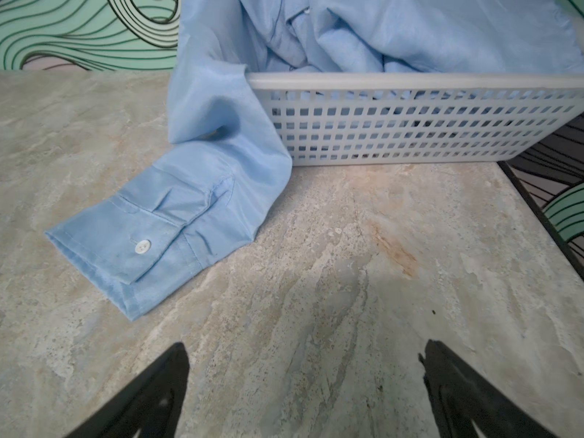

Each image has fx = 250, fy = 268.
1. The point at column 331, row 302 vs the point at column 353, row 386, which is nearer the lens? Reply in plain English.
Of the point at column 331, row 302 and the point at column 353, row 386, the one in front from the camera's view is the point at column 353, row 386.
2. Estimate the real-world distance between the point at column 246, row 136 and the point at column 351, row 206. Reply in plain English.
The straight-line distance between the point at column 246, row 136 and the point at column 351, row 206 is 11.1 centimetres.
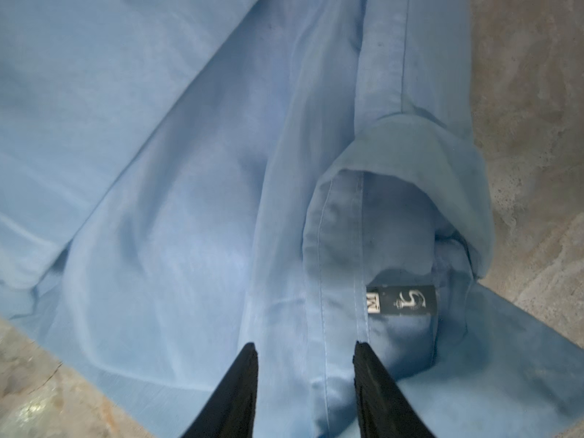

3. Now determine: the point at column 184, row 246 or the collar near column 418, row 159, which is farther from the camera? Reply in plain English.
Of the point at column 184, row 246 and the collar near column 418, row 159, the one farther from the camera is the point at column 184, row 246.
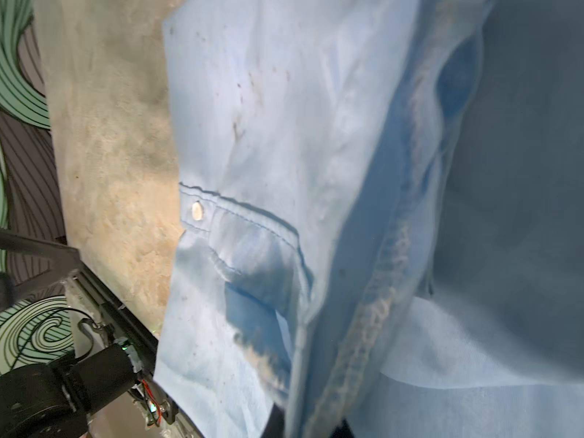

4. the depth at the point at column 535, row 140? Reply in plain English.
Relative to the camera, the point at column 535, row 140 sits at a depth of 8.0 centimetres.
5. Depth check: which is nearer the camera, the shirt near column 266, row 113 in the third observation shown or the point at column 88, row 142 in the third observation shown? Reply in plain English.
Of the point at column 88, row 142 in the third observation shown and the shirt near column 266, row 113 in the third observation shown, the one nearer the lens is the shirt near column 266, row 113 in the third observation shown.
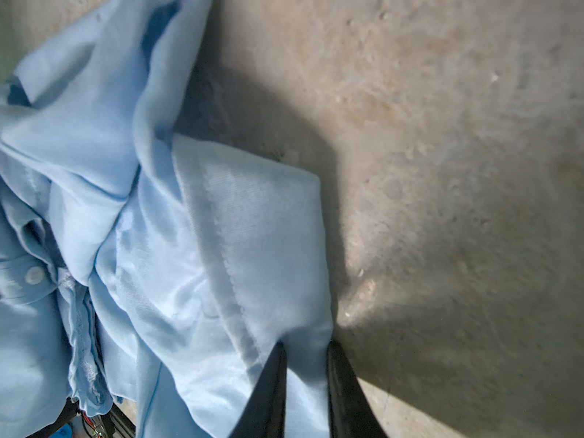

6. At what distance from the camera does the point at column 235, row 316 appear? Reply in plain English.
The range from the camera to the point at column 235, row 316 is 9.8 centimetres.
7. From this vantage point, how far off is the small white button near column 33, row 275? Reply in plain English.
In this image, the depth of the small white button near column 33, row 275 is roughly 17.2 centimetres.
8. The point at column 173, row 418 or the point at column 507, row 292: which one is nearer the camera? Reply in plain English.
Depth-wise, of the point at column 173, row 418 and the point at column 507, row 292, the nearer is the point at column 507, row 292.
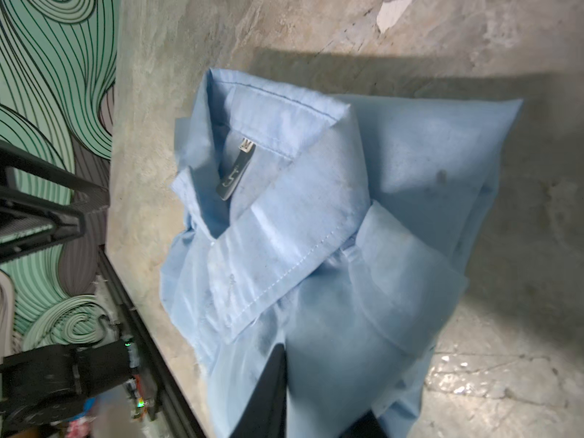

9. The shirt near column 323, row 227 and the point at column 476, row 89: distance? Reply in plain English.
Straight-line distance, the shirt near column 323, row 227 to the point at column 476, row 89: 9.2 centimetres.
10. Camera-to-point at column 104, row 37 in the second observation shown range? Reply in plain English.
The point at column 104, row 37 in the second observation shown appears at a camera distance of 10.4 centimetres.
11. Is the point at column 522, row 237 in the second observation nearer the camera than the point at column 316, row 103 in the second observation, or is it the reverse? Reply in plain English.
The point at column 522, row 237 in the second observation and the point at column 316, row 103 in the second observation differ in depth, and the closer of them is the point at column 316, row 103 in the second observation.
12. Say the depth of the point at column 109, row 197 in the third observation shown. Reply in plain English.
The camera is separated from the point at column 109, row 197 in the third observation shown by 33.8 centimetres.
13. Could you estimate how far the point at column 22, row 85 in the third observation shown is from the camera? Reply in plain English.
The camera sees the point at column 22, row 85 in the third observation shown at a depth of 42.0 centimetres.
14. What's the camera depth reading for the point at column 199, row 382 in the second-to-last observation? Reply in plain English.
The distance between the lens and the point at column 199, row 382 in the second-to-last observation is 12.4 centimetres.
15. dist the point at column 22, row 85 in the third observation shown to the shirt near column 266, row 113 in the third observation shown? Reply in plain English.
The distance separating the point at column 22, row 85 in the third observation shown and the shirt near column 266, row 113 in the third observation shown is roughly 55.6 centimetres.
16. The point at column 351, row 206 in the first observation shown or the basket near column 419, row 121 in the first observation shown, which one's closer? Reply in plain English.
Of the two, the basket near column 419, row 121 in the first observation shown and the point at column 351, row 206 in the first observation shown, the one nearest the camera is the basket near column 419, row 121 in the first observation shown.
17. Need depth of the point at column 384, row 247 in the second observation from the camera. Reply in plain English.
Seen from the camera, the point at column 384, row 247 in the second observation lies at a depth of 13.6 centimetres.
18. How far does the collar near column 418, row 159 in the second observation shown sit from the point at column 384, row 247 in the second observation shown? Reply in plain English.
The collar near column 418, row 159 in the second observation shown lies at a distance from the point at column 384, row 247 in the second observation shown of about 4.9 centimetres.
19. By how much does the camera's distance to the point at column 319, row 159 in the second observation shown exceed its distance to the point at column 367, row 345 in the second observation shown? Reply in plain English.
The difference in camera distance, the point at column 319, row 159 in the second observation shown minus the point at column 367, row 345 in the second observation shown, is 3.8 centimetres.
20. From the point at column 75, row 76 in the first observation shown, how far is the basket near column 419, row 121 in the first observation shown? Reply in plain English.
The distance of the point at column 75, row 76 in the first observation shown from the basket near column 419, row 121 in the first observation shown is about 47.4 centimetres.
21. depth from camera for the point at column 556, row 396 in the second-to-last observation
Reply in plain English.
The picture puts the point at column 556, row 396 in the second-to-last observation at a depth of 5.8 centimetres.
